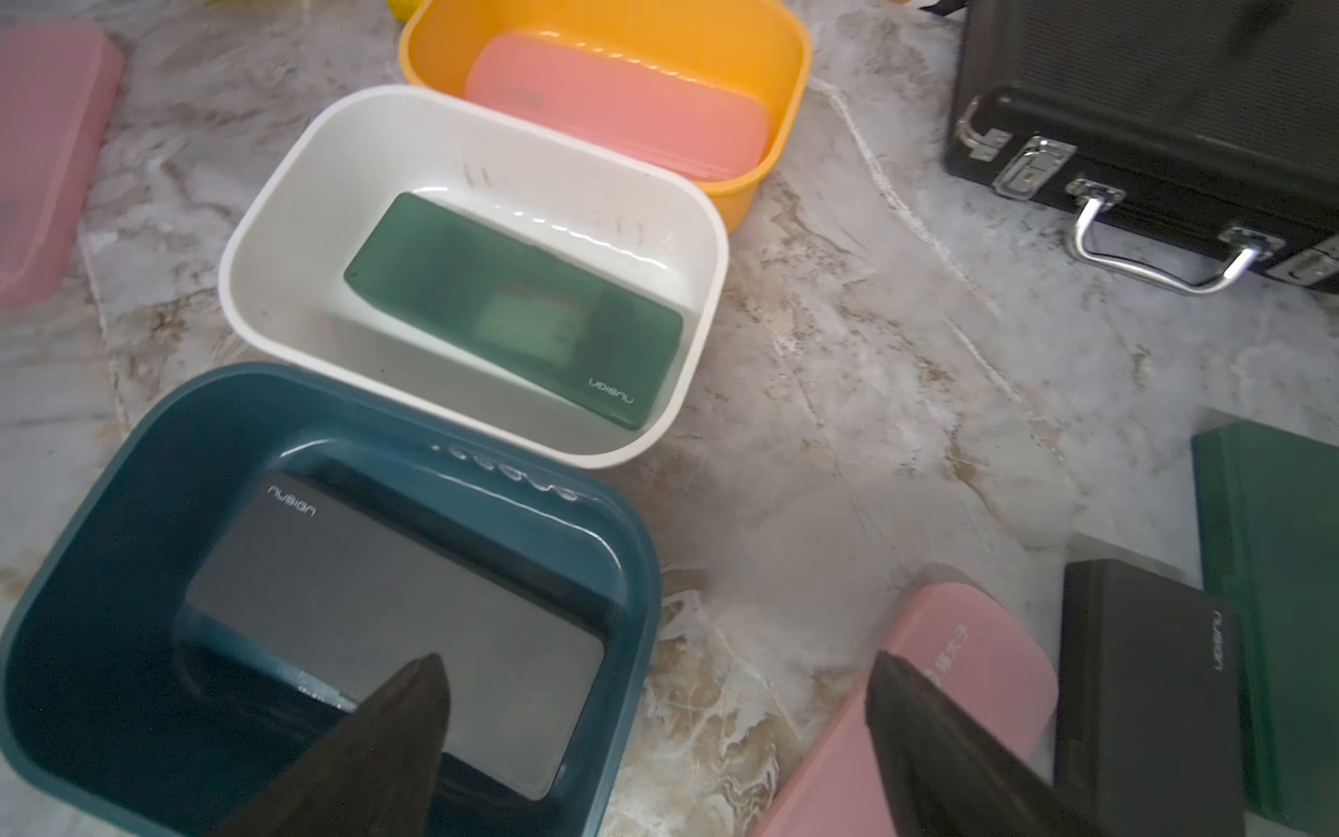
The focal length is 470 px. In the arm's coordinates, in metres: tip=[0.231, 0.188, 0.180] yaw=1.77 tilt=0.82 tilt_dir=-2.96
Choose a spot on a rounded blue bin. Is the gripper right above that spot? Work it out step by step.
Rounded blue bin: at (109, 579)
Where the gripper would land: (658, 644)
Gap right in the image: about -0.242 m
Gap up in the image: about 0.022 m
Image right, in the arm's axes = (cos(yaw), sin(yaw)) = (cos(1.77), sin(1.77)) = (-0.198, 0.980)
Image up, in the arm's axes = (-sin(yaw), cos(yaw)) = (-0.980, -0.198)
Move = gap right * image right + gap up * image up = -0.242 * (-0.198, 0.980) + 0.022 * (-0.980, -0.198) = (0.026, -0.242) m
Goal = tip + move = (0.231, 0.188) + (0.026, -0.242) = (0.257, -0.054) m
Distance to move = sqrt(0.026^2 + (-0.242)^2) = 0.243 m
Lined up (within 0.02 m)? 0.243 >= 0.02, so no
